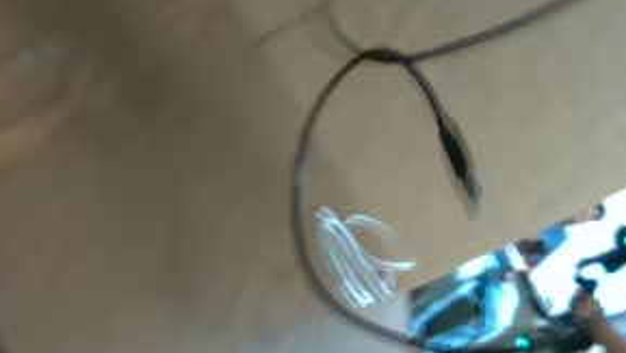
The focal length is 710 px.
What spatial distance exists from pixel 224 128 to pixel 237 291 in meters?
0.19

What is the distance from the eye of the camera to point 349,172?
0.97 meters

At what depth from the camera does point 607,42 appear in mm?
885

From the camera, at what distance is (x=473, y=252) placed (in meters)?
1.00

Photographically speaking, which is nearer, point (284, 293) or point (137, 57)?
point (137, 57)

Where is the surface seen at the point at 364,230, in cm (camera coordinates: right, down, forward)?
(6.5, 7.2, 94.0)

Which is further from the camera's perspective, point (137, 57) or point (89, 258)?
point (137, 57)

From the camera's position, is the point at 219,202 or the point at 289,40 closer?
the point at 219,202

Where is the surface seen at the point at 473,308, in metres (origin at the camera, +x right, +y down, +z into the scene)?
(0.786, 0.662, 3.615)

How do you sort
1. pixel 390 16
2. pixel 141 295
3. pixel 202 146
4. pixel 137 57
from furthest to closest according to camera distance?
pixel 390 16 → pixel 202 146 → pixel 137 57 → pixel 141 295

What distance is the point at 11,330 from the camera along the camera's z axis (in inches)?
11.13

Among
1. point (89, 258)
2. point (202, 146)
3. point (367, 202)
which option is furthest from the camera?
point (367, 202)

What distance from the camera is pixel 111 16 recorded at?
53.2 cm

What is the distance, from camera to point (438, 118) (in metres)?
0.93

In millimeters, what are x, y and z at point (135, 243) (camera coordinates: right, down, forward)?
(-105, 40, 407)

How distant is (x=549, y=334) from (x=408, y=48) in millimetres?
1872

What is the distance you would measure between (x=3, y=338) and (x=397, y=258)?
770 millimetres

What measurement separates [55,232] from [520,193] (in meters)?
0.74

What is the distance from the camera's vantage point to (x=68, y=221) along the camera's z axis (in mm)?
356

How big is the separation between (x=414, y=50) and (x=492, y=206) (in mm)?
236

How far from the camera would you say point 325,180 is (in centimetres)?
87.6

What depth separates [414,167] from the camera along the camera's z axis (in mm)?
959

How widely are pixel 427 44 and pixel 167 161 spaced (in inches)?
19.51
